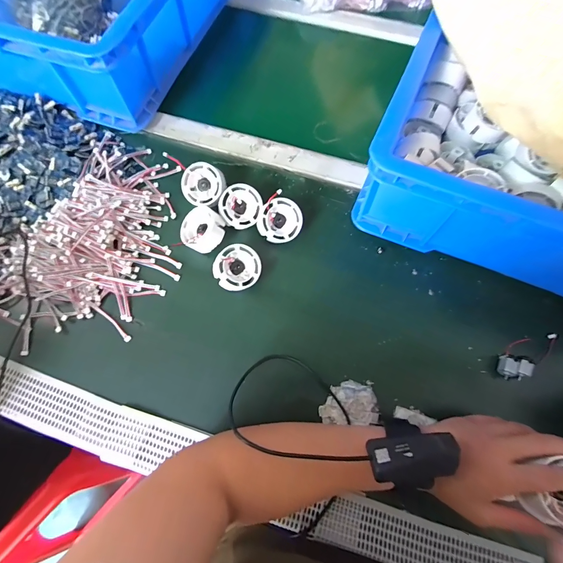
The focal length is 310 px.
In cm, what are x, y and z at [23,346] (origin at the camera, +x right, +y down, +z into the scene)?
(-30.9, 7.8, 37.4)

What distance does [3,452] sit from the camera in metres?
0.432

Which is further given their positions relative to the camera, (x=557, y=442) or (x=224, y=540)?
(x=224, y=540)

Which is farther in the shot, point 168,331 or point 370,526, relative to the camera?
point 168,331

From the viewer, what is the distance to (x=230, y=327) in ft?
1.263

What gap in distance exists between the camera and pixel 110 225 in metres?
0.402

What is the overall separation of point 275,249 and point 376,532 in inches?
13.04

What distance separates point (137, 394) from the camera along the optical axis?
0.359m

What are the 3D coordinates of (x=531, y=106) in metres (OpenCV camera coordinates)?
(0.243, -0.170, 0.302)

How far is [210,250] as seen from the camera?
39.6 centimetres

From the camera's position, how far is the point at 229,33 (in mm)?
633

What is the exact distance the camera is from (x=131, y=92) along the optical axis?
430mm

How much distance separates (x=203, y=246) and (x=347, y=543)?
0.357 m

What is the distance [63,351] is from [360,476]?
1.195ft

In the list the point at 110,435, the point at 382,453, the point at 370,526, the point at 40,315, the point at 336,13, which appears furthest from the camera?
the point at 336,13

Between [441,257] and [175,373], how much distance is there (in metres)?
0.370

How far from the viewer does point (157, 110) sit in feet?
1.582

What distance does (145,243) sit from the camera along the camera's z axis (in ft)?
1.364

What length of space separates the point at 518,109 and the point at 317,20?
1.481ft

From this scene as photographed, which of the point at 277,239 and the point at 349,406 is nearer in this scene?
the point at 349,406

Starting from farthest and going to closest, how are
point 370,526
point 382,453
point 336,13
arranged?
point 336,13 → point 370,526 → point 382,453

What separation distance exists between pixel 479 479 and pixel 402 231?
0.854ft

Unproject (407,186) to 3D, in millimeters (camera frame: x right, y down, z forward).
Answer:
(124, -94, 307)
